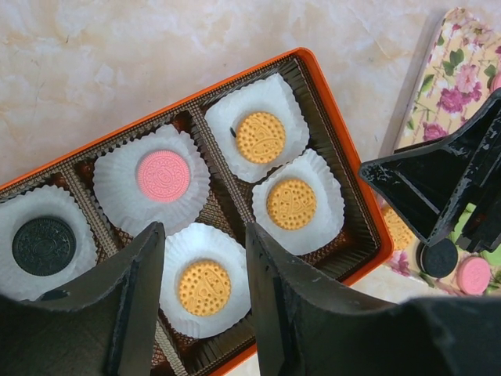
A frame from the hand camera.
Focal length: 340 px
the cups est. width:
9.3 centimetres.
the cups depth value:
26.8 centimetres.
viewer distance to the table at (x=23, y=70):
27.0 centimetres.
